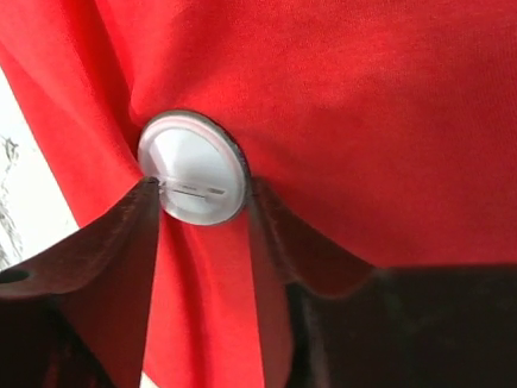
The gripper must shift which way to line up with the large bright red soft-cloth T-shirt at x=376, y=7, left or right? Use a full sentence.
The side of the gripper that the large bright red soft-cloth T-shirt is on is the right.

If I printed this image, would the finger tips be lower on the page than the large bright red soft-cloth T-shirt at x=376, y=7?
Yes.

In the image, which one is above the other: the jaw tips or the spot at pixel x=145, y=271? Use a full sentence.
The jaw tips appear above the spot at pixel x=145, y=271 in the image.

